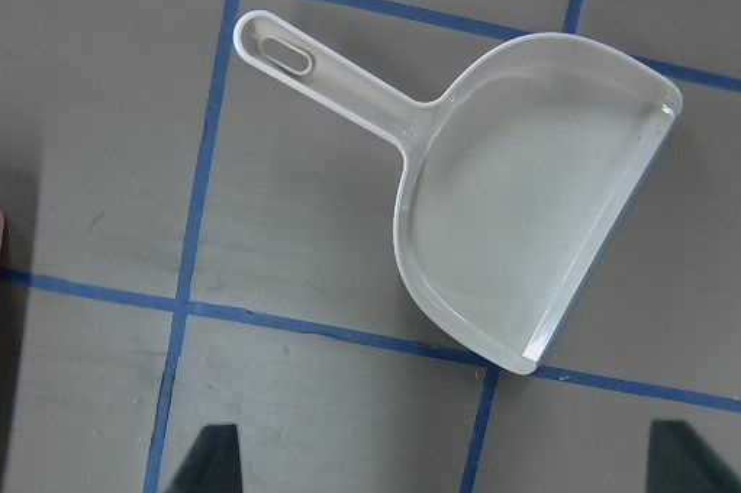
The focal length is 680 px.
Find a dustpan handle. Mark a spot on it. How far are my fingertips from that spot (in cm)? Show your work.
Where the fingertips would meet: pixel (443, 427), depth ≈ 15.9 cm
Dustpan handle: pixel (271, 45), depth ≈ 46.0 cm
Ahead = object depth - fingertip depth = 46.0 - 15.9 = 30.1 cm
Right of the fingertips ≈ -9.5 cm
Down from the fingertips ≈ -18.7 cm
Straight-line distance = √(ahead² + right² + down²) = √(30.1² + (-9.5)² + (-18.7)²) = 36.7 cm
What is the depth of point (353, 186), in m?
0.50
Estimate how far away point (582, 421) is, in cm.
52.7
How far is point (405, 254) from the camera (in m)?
0.50
